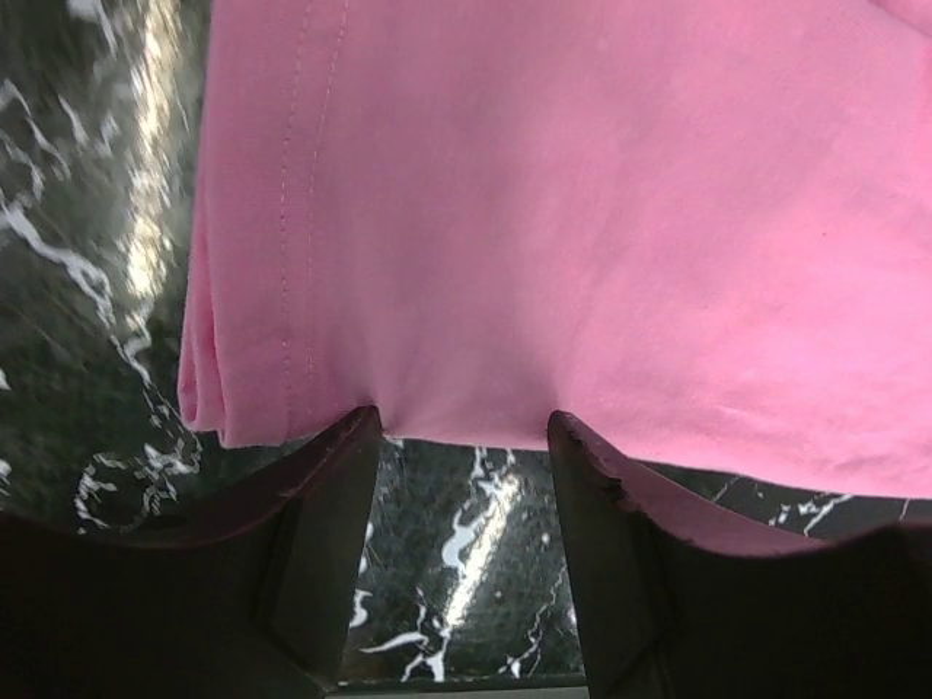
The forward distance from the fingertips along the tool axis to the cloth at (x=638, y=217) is 3.3 centimetres.
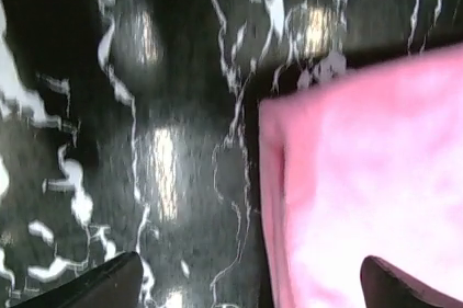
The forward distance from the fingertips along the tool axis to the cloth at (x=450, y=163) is 6.6 centimetres.
